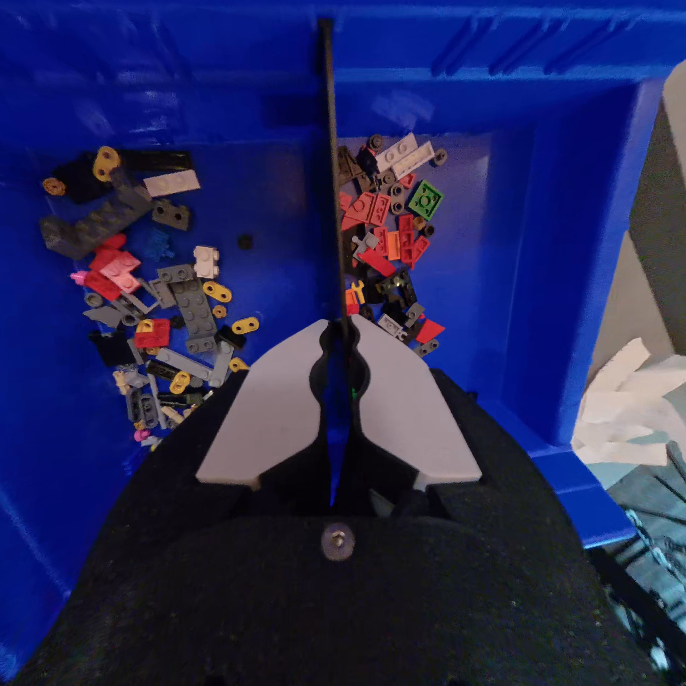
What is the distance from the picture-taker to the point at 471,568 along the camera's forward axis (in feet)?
0.15

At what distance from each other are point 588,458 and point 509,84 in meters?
0.33

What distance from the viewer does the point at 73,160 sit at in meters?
0.14

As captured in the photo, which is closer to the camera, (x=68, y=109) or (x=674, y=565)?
(x=68, y=109)

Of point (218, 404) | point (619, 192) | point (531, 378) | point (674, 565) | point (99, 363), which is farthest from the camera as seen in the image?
point (674, 565)

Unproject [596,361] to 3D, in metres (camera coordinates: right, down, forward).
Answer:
(0.222, 0.016, 0.252)

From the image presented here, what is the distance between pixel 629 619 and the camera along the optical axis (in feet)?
6.64

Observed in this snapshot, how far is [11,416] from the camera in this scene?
11.6 centimetres

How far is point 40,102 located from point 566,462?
311 mm

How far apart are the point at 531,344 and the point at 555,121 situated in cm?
12.9

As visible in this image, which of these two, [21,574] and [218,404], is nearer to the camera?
[218,404]

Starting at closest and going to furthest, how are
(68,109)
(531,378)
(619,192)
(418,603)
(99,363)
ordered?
(418,603), (68,109), (619,192), (99,363), (531,378)

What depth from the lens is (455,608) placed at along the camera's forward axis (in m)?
0.04

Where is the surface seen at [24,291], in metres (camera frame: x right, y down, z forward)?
(-0.138, -0.022, 0.125)

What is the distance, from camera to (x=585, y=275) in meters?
0.16

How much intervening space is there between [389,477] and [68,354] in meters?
0.17

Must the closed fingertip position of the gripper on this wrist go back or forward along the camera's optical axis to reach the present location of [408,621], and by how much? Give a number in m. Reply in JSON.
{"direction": "back", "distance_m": 0.103}

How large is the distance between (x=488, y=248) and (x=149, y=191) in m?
0.20

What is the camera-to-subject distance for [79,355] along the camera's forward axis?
15.0 centimetres

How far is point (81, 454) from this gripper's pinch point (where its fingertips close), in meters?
0.15

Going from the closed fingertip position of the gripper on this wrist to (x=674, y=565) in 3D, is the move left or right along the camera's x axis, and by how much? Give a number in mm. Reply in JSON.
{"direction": "right", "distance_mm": 2073}

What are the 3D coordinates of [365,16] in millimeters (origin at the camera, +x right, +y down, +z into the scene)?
(6, -88, 78)

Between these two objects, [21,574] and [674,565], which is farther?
[674,565]

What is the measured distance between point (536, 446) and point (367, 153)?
21.5 cm

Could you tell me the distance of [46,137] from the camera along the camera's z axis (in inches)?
4.78

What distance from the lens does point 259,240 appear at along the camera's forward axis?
0.535 ft

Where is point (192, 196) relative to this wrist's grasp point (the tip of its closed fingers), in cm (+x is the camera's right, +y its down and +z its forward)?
(-7.7, -6.7, 0.6)
